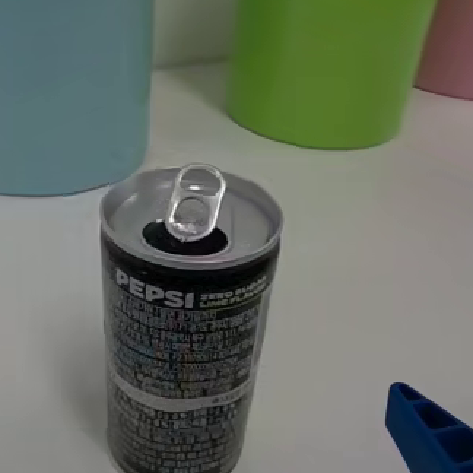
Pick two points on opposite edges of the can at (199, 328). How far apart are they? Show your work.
Physical size ≈ 4.9 cm
Endpoints: (104, 328), (264, 328)
Apparent size = 264 - 104 = 160 px
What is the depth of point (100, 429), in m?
0.216
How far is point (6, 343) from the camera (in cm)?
25.4
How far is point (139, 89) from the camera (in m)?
0.374
